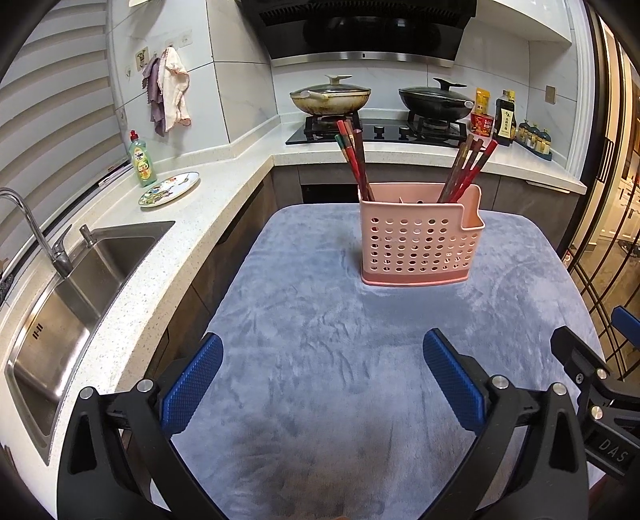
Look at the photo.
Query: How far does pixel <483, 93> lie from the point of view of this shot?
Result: 83.2 centimeters
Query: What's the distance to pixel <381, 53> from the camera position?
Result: 80.8 centimeters
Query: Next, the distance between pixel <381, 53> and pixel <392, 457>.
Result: 133.2 centimeters
